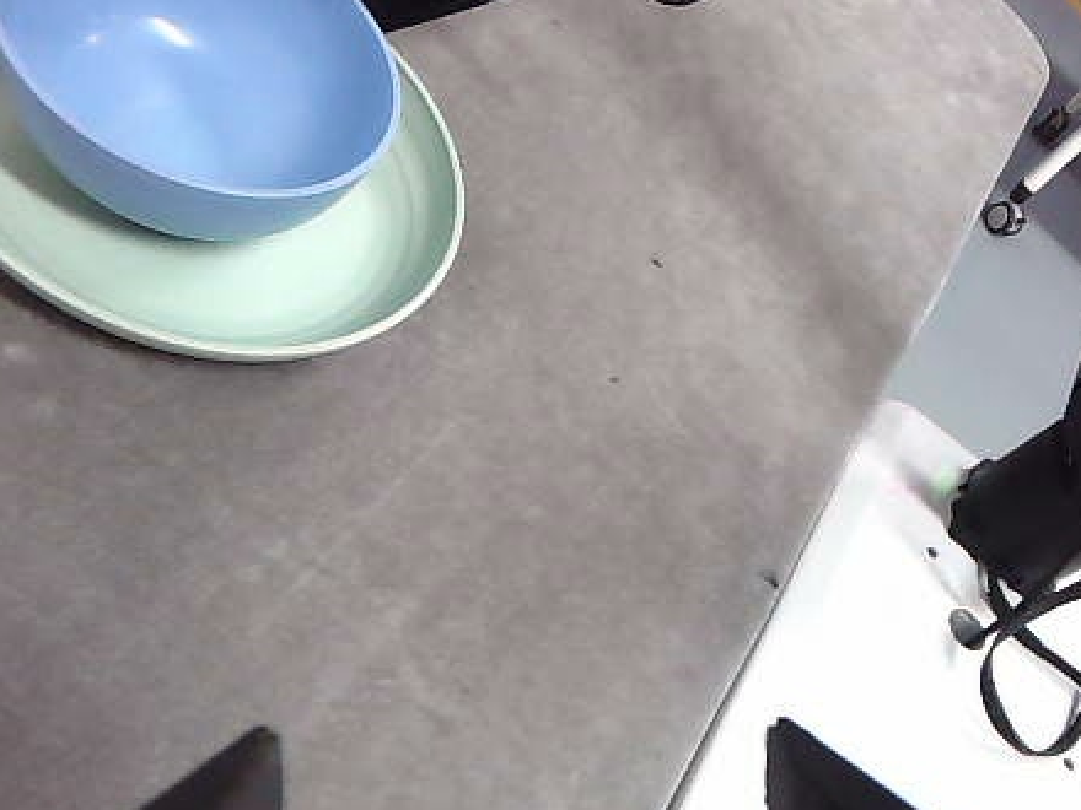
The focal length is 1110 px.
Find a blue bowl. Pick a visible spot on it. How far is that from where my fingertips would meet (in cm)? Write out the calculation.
Where the fingertips would meet: pixel (535, 755), depth ≈ 12.3 cm
Blue bowl: pixel (200, 69), depth ≈ 43.2 cm
Ahead = object depth - fingertip depth = 43.2 - 12.3 = 30.9 cm
Right of the fingertips ≈ -12.7 cm
Down from the fingertips ≈ -19.1 cm
Straight-line distance = √(ahead² + right² + down²) = √(30.9² + (-12.7)² + (-19.1)²) = 38.5 cm
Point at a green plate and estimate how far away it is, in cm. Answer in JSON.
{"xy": [320, 288], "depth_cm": 41.6}
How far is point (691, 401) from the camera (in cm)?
48.6
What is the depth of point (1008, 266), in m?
2.121
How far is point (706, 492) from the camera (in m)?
0.464
